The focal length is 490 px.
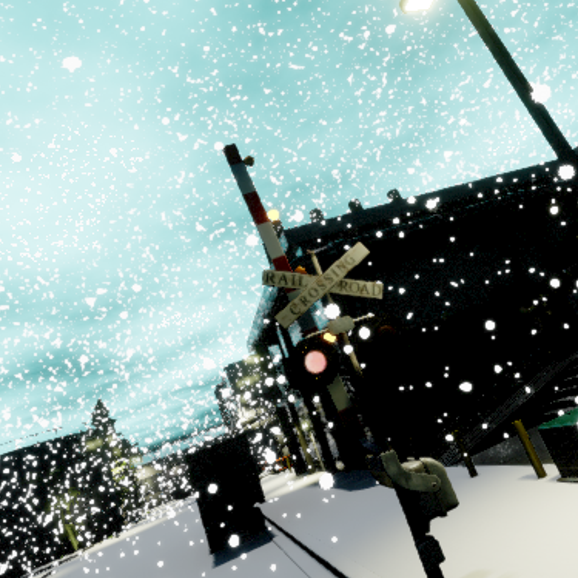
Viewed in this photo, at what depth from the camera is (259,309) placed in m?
31.9

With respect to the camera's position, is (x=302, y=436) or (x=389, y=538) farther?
(x=302, y=436)

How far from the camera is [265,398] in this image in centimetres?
7366

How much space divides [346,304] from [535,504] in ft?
41.2

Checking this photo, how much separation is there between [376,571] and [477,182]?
64.1ft

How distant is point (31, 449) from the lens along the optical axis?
59.7 meters

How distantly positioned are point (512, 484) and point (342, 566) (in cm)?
410

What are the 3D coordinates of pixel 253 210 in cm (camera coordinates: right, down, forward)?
(-58, -137, 827)

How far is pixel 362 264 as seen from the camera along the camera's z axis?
22678 mm

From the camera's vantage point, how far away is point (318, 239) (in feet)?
67.5

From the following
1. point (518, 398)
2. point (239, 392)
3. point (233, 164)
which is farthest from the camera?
point (239, 392)

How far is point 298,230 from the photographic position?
2165 cm

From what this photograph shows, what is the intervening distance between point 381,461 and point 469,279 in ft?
59.3

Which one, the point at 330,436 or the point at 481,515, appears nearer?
the point at 481,515

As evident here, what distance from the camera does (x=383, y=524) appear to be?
41.5 feet

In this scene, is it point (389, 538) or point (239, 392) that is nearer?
point (389, 538)

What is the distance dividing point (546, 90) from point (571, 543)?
6355 millimetres

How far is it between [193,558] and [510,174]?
22788 millimetres

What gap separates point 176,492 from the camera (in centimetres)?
6593

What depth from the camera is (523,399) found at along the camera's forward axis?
18296 millimetres

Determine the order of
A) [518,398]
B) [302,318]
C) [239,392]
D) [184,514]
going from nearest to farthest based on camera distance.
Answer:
1. [302,318]
2. [518,398]
3. [184,514]
4. [239,392]

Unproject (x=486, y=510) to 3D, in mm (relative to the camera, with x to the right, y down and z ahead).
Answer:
(3936, 4302, 10195)

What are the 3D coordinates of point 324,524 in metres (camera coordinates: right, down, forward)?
(1.12, 6.90, 15.70)
